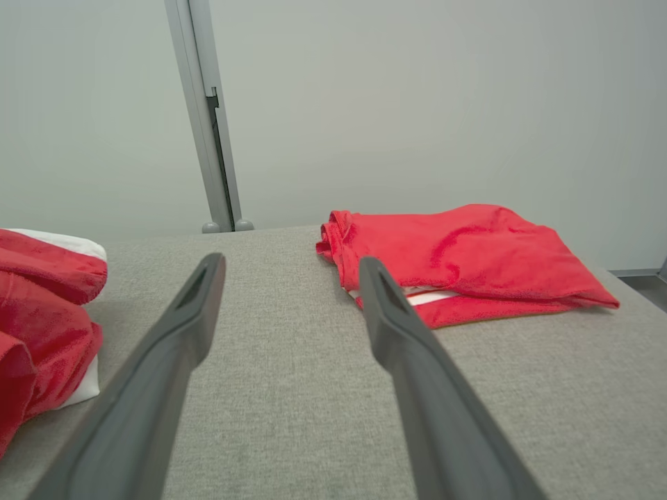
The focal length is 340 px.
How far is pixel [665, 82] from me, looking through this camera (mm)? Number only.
631

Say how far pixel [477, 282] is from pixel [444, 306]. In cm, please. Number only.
3.2

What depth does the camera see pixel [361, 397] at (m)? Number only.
0.207

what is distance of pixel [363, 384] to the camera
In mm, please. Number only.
215

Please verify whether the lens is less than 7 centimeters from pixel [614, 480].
no

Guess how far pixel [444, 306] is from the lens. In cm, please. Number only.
26.3

